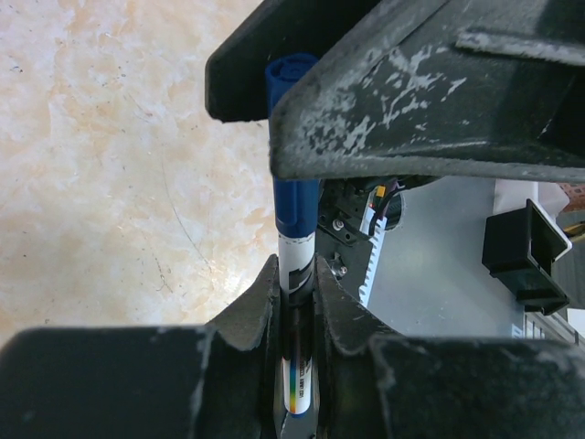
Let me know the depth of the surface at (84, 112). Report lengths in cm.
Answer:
29.2
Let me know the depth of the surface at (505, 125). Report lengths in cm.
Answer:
7.7
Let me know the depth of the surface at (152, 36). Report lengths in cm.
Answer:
34.5
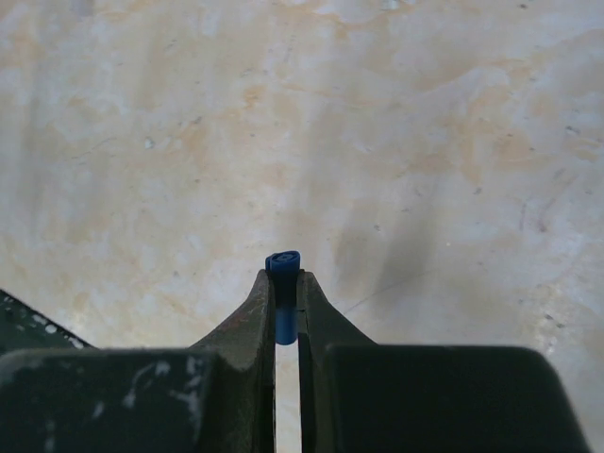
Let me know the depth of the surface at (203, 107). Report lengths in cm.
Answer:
22.9
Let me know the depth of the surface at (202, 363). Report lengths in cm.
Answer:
3.3
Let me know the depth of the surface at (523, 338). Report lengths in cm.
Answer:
16.6
